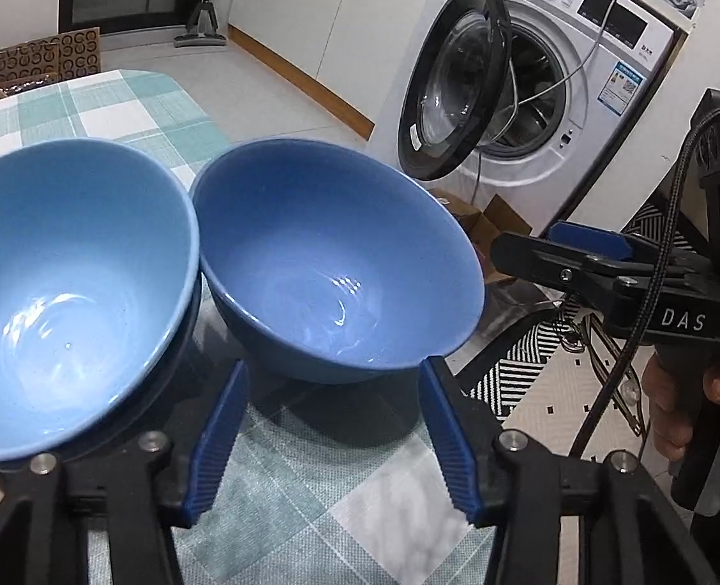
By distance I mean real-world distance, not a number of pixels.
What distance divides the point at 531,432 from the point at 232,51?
76.85 inches

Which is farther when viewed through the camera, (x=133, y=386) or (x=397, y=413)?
(x=397, y=413)

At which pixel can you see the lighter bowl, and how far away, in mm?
(37, 298), 172 mm

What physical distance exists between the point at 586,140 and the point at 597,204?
16.3 cm

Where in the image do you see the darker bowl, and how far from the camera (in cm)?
(337, 266), 28.2 cm

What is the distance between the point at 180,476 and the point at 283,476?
14.5 cm

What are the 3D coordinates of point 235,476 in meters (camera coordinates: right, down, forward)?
(-0.065, 0.101, 0.188)

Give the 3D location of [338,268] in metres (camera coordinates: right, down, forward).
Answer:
(-0.015, -0.017, 0.282)

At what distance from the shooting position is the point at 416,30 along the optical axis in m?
0.898

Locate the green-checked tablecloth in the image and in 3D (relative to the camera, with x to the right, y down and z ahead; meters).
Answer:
(325,540), at (-0.016, 0.135, 0.182)

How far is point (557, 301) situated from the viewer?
3.316ft

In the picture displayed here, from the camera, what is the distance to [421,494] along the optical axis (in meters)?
0.215

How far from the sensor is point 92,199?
0.176m

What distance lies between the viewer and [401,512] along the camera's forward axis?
20.5 centimetres

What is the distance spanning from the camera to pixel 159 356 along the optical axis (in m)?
0.113

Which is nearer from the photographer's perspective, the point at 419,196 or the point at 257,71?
the point at 419,196

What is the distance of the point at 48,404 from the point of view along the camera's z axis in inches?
5.94

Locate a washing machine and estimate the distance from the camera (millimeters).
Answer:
(560, 50), 680 millimeters

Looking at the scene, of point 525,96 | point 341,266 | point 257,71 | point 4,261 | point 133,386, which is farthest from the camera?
point 257,71

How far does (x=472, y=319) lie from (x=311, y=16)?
152.2cm

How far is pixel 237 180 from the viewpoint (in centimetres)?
21.9
